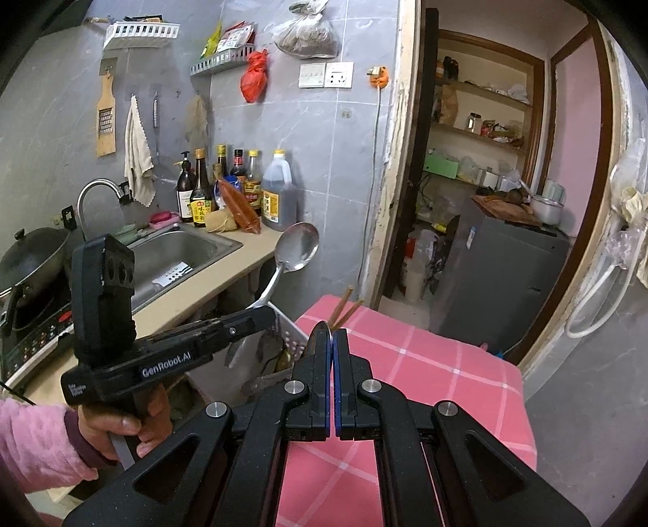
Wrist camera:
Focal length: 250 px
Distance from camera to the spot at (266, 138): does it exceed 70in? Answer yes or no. No.
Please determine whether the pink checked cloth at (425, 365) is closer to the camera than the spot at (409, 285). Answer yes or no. Yes.
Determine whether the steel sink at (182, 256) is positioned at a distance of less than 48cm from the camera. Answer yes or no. No.
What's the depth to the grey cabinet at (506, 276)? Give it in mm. Around 903mm.
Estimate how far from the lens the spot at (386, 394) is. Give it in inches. Around 2.9in.
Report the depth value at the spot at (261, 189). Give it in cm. Around 75.7cm.
